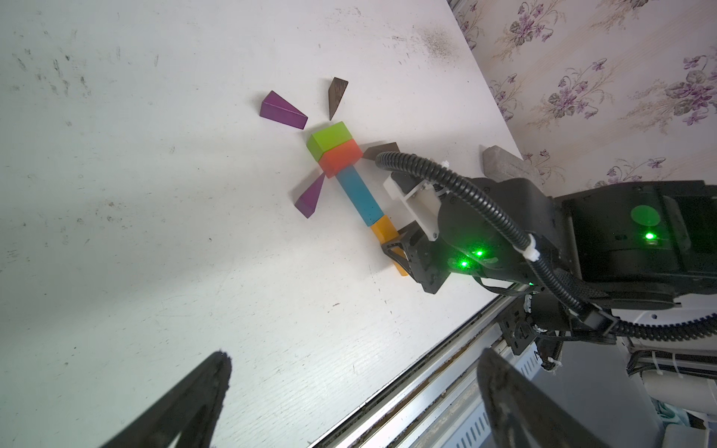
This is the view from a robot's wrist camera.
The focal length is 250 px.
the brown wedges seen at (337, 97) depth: 406 mm
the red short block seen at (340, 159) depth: 366 mm
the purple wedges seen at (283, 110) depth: 348 mm
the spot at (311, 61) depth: 432 mm
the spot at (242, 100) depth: 355 mm
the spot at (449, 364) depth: 387 mm
